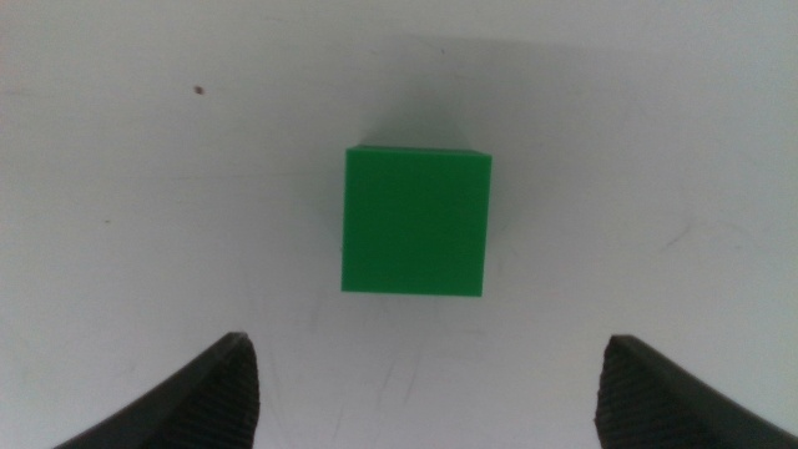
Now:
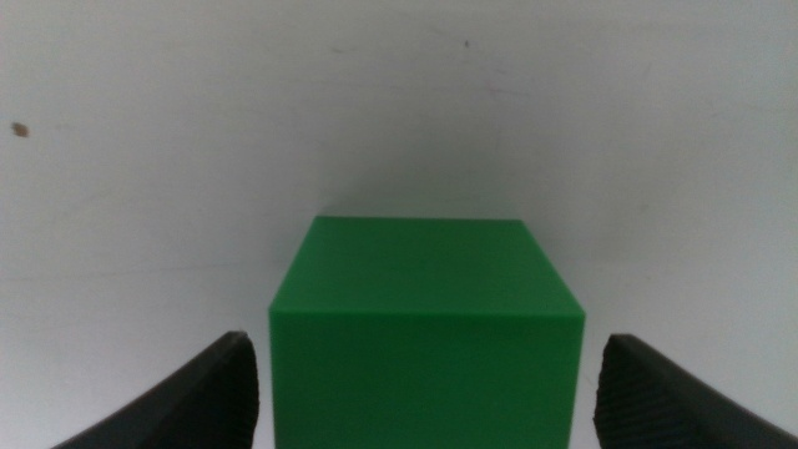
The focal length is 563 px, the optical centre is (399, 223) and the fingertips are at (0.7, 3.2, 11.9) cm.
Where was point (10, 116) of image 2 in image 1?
[194, 82]
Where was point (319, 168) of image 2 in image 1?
[361, 117]
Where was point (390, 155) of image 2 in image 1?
[400, 111]
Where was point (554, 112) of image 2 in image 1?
[491, 89]
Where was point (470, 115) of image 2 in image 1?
[445, 90]
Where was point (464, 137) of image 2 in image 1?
[441, 102]
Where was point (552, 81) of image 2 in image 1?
[490, 72]
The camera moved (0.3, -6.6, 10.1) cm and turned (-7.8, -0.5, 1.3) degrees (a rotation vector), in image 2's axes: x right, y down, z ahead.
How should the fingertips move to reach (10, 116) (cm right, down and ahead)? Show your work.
Match in image 1: (194, 82)
Lens distortion: small
With the camera's turn undone = (194, 82) rotated by (7.8, 0.5, -1.3) degrees = (186, 3)
Parallax in x = 186 - 10 = 176 px
Pixels from centre = 186 - 399 = -213 px
Depth = (focal length * move right - pixels from centre * move ahead) / parallax = (563 * 0.3 - (-213) * 10.1) / 176 = (168.9 - (-2151.3)) / 176 = 2320.2 / 176 = 13.2 cm
Right of the camera = (x - centre x) * depth / focal length = (10 - 399) * 13.2 / 563 = -9.1 cm
Down from the camera = (y - centre y) * depth / focal length = (116 - 223) * 13.2 / 563 = -2.5 cm
Offset = (right, down, depth) - fingertips = (-9.1, -2.5, 13.2) - (0.7, 3.2, 11.9) = (-9.8, -5.7, 1.3) cm
Between the fingers? no
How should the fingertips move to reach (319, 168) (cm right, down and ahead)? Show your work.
Match in image 1: (361, 117)
Lens distortion: small
With the camera's turn undone = (361, 117) rotated by (7.8, 0.5, -1.3) degrees = (361, 36)
Parallax in y = 36 - 168 = -132 px
Pixels from centre = 36 - 223 = -187 px
Depth = (focal length * move down - pixels from centre * move ahead) / parallax = (563 * (-6.6) - (-187) * 10.1) / (-132) = (-3715.8 - (-1888.7)) / (-132) = -1827.1 / (-132) = 13.8 cm
Right of the camera = (x - centre x) * depth / focal length = (319 - 399) * 13.8 / 563 = -2.0 cm
Down from the camera = (y - centre y) * depth / focal length = (168 - 223) * 13.8 / 563 = -1.3 cm
Offset = (right, down, depth) - fingertips = (-2.0, -1.3, 13.8) - (0.7, 3.2, 11.9) = (-2.7, -4.5, 1.9) cm
Between the fingers? no
